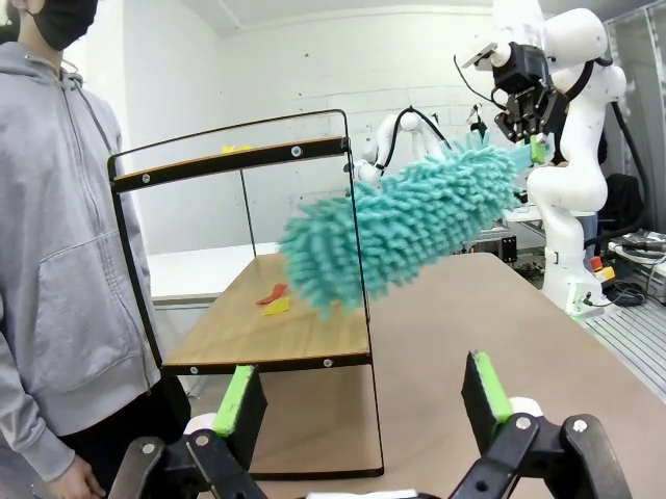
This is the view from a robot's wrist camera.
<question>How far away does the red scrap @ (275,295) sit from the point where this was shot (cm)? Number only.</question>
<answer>47.9</answer>
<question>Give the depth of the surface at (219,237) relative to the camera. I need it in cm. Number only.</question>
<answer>294.0</answer>
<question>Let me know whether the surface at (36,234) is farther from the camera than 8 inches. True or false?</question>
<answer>True</answer>
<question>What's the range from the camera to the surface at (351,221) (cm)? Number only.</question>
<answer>31.6</answer>
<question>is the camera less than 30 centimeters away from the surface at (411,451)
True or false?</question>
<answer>False</answer>
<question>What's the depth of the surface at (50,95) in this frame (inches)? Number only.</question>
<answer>15.9</answer>
